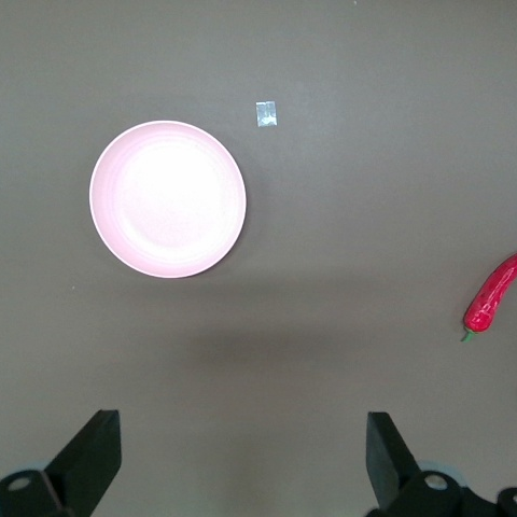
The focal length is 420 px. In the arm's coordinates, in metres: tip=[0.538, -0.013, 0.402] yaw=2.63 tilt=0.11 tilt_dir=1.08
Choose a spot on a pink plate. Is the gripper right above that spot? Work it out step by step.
Pink plate: pixel (168, 199)
Spot straight below the gripper: (263, 249)
Gap right in the image ≈ -0.121 m
Gap up in the image ≈ 0.069 m
Image right, in the arm's axes = (cos(yaw), sin(yaw)) = (cos(2.63), sin(2.63)) = (-0.872, 0.490)
Image up, in the arm's axes = (-sin(yaw), cos(yaw)) = (-0.490, -0.872)
Move = gap right · image right + gap up · image up = -0.121 · (-0.872, 0.490) + 0.069 · (-0.490, -0.872) = (0.072, -0.119) m
New position = tip + move = (0.538, -0.013) + (0.072, -0.119) = (0.610, -0.132) m
Distance to move = √(0.072² + (-0.119)²) = 0.139 m
Lined up (within 0.02 m)? 0.139 ≥ 0.02, so no
